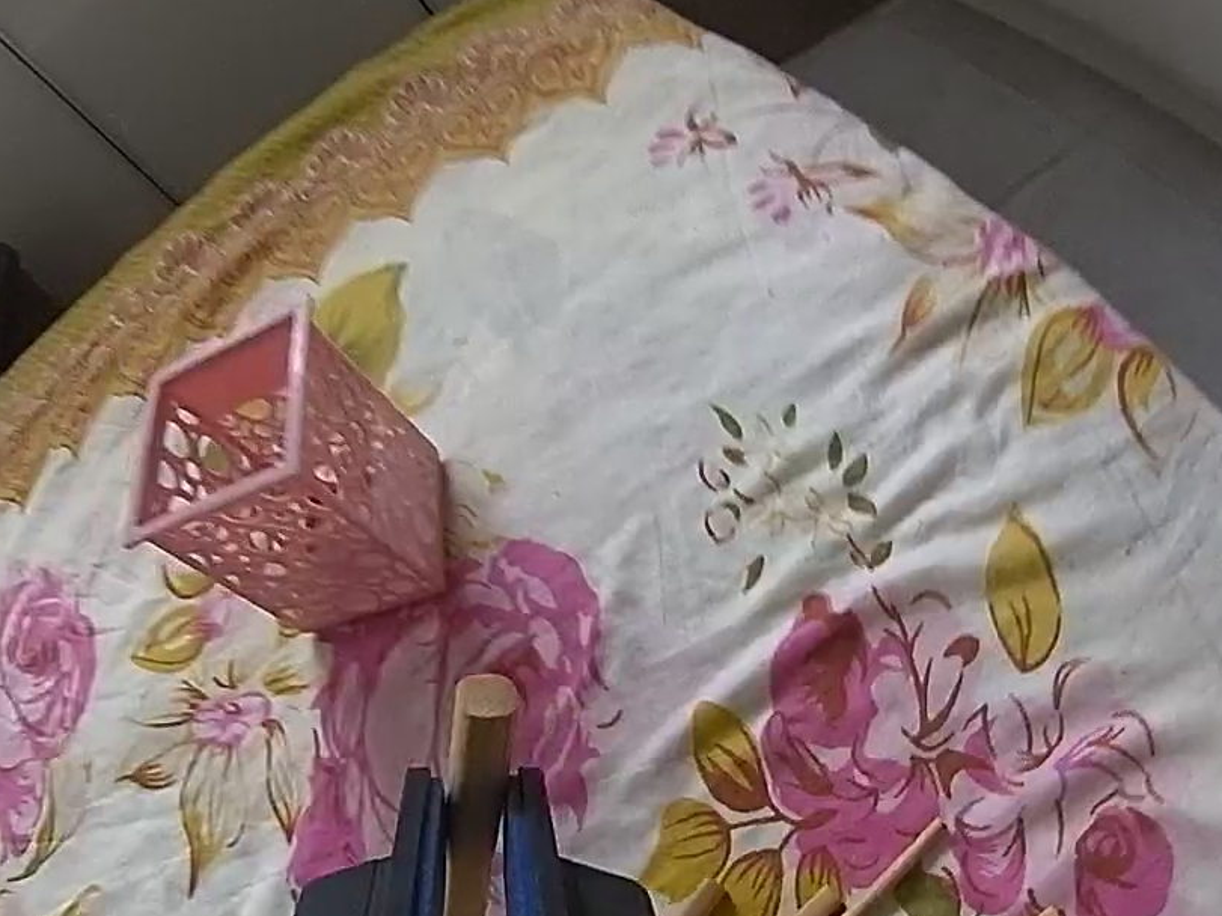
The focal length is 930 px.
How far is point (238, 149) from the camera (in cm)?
104.2
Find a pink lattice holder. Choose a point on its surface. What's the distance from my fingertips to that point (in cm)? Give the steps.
Where the fingertips would meet: at (483, 830), depth ≈ 12.9 cm
Pink lattice holder: at (285, 478), depth ≈ 27.6 cm
Ahead = object depth - fingertip depth = 27.6 - 12.9 = 14.7 cm
Right of the fingertips ≈ -5.8 cm
Down from the fingertips ≈ -6.5 cm
Straight-line distance = √(ahead² + right² + down²) = √(14.7² + (-5.8)² + (-6.5)²) = 17.1 cm
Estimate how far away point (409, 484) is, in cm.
35.0
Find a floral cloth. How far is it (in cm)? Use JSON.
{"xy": [838, 532], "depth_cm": 28.0}
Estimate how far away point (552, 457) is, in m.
0.355
